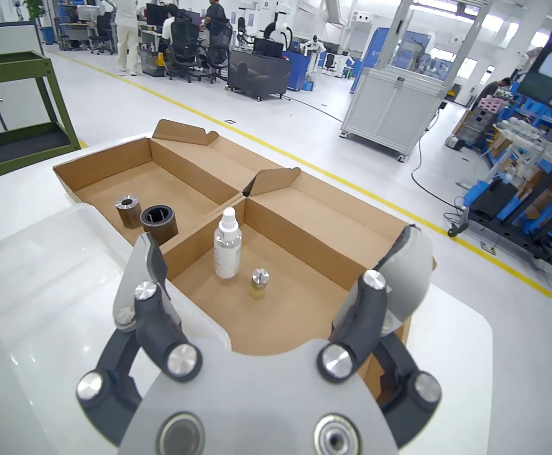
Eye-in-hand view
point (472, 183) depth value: 220.0 centimetres
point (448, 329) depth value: 33.1 centimetres
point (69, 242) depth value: 29.3 centimetres
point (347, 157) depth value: 209.9 centimetres
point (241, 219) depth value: 42.1 centimetres
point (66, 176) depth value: 40.0 centimetres
